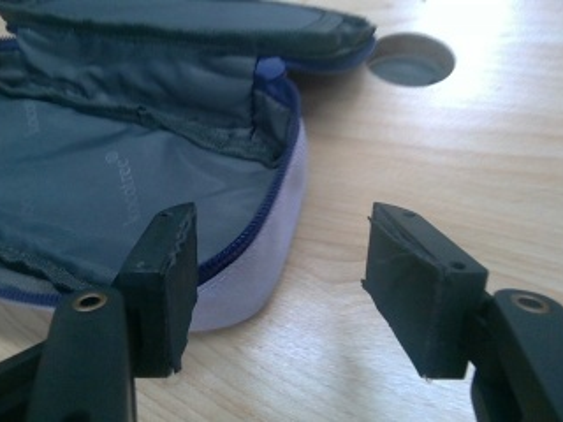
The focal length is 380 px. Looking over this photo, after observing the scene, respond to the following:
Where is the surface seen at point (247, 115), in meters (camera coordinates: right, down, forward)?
(-0.017, -0.047, 0.187)

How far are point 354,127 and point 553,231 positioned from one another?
0.10 meters

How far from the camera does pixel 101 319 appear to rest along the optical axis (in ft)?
0.20

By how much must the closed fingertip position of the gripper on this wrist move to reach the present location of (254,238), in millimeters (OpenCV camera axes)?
(-8, 2, 8)

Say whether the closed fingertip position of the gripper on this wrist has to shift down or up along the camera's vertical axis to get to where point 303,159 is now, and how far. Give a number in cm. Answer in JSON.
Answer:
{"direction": "up", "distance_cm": 2.7}

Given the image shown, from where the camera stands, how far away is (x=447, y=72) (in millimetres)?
223

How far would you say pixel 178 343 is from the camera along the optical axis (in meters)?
0.08

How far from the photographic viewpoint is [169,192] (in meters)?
0.17

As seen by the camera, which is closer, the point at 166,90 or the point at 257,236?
the point at 257,236

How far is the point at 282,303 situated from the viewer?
0.497 feet

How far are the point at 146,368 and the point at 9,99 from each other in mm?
216

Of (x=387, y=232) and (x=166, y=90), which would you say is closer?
(x=387, y=232)

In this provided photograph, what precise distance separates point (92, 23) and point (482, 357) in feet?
0.71

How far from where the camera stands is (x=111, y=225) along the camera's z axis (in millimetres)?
167

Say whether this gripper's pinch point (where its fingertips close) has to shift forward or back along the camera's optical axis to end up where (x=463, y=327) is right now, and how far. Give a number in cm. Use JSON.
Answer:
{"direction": "back", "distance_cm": 3.7}

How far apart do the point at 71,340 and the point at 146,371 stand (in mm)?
21

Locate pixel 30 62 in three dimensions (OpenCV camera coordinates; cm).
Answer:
(-14.5, -8.6, 20.9)

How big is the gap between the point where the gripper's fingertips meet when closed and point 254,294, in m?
0.04

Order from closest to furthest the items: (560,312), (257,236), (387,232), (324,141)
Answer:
(560,312)
(387,232)
(257,236)
(324,141)

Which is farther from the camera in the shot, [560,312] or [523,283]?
[523,283]

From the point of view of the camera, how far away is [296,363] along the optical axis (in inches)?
5.49

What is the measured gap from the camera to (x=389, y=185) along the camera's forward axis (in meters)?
0.18

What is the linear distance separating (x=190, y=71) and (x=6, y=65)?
12.1 centimetres

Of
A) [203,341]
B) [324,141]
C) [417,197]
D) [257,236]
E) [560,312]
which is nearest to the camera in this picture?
[560,312]

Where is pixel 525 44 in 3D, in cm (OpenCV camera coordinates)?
(13.7, -9.4, 22.6)

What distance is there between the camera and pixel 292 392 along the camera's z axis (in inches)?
5.28

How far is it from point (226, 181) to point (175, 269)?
106mm
